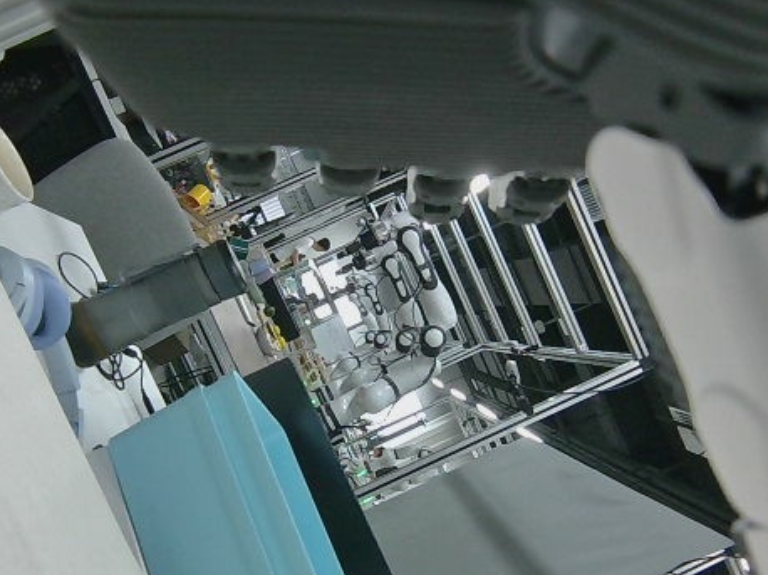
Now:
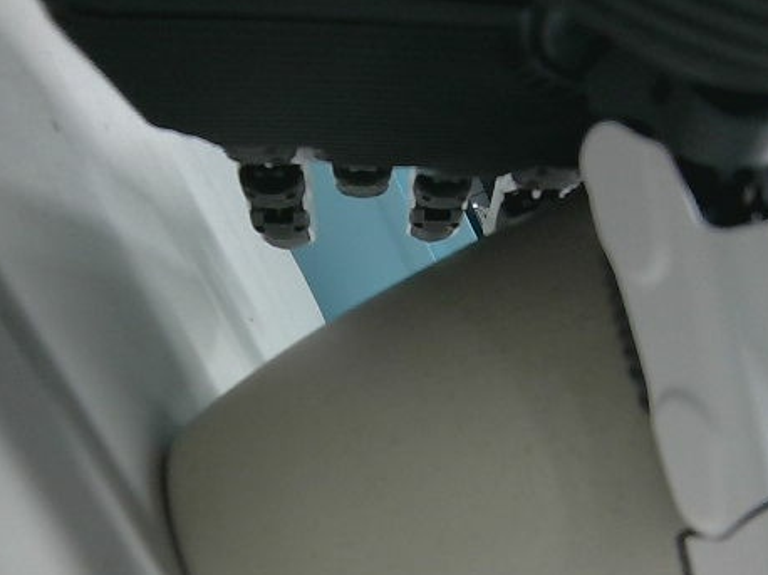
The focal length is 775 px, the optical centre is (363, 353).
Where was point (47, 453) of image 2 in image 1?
out of view
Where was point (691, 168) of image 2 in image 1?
on the gripper
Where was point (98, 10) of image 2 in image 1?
on the gripper
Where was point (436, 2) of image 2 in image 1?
on the gripper
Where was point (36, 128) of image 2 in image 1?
out of view
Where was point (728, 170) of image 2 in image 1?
on the gripper
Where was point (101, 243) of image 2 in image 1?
out of view
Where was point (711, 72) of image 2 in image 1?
on the gripper
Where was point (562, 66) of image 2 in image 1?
on the gripper
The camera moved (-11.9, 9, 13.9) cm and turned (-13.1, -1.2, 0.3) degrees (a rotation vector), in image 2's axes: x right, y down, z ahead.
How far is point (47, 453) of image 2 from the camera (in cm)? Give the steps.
In image 1: out of view, so can't triangulate
Depth by eye ≈ 11.4 cm
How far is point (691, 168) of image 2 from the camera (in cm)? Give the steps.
In image 1: it moves with the camera, so can't triangulate
Depth by eye ≈ 7.4 cm
